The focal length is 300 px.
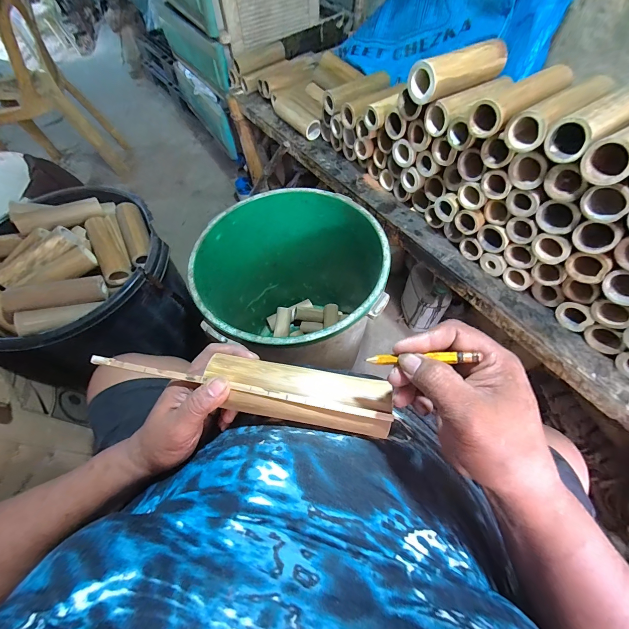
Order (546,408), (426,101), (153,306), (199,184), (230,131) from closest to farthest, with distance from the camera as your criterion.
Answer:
(426,101) → (153,306) → (546,408) → (230,131) → (199,184)

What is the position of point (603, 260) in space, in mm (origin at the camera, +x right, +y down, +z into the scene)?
(434, -81, 457)

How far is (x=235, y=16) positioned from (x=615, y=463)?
172.9 centimetres

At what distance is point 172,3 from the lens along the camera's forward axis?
1199 mm

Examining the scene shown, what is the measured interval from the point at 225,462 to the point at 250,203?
27.24 inches

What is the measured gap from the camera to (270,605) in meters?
0.18

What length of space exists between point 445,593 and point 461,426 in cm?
11.8

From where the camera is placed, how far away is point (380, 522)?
0.763 ft

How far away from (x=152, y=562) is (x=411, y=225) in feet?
2.37

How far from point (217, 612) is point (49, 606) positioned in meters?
0.09

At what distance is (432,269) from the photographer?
0.70 m

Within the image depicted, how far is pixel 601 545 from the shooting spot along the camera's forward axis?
192 mm

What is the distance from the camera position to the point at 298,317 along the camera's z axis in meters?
1.11

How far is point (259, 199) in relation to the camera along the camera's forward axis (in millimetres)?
806

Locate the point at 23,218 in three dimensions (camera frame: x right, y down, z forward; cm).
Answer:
(-71.1, -23.5, 73.1)

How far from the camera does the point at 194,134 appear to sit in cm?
198.5

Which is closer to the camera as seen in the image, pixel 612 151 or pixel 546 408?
pixel 612 151

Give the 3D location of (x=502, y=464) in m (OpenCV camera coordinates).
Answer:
(0.114, 0.091, 0.185)

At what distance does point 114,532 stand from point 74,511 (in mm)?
96

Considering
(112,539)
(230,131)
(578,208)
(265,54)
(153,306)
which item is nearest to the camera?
(112,539)

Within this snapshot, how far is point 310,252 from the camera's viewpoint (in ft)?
3.27

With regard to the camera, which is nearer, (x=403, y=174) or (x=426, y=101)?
(x=426, y=101)

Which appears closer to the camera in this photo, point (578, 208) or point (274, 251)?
point (578, 208)
